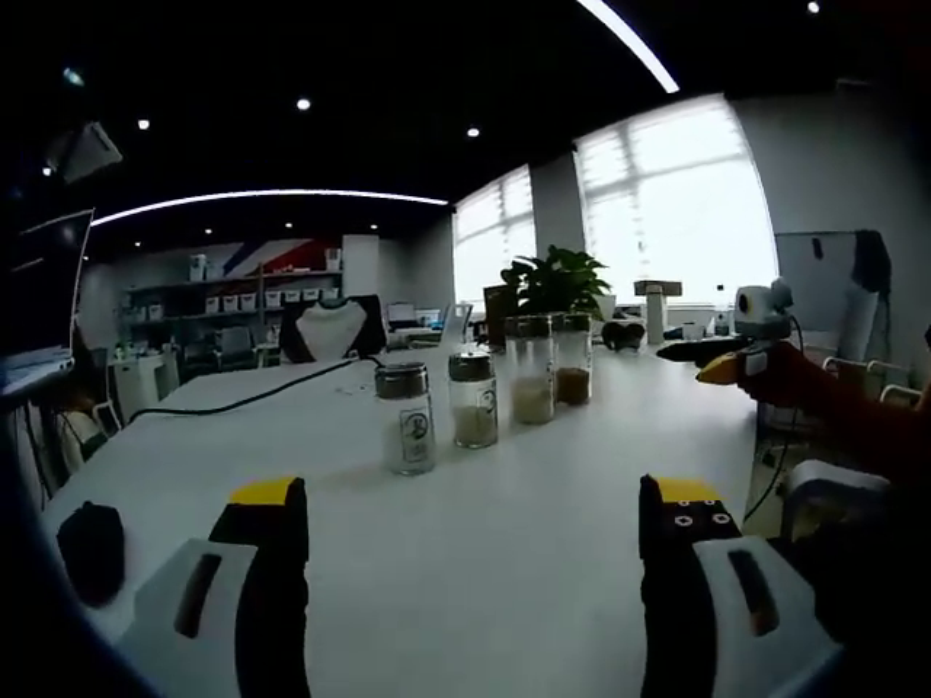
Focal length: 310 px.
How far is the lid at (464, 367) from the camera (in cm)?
28.2
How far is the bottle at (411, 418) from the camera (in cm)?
24.5
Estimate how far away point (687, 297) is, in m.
1.90
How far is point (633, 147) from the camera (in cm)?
200.0
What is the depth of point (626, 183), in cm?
215.5
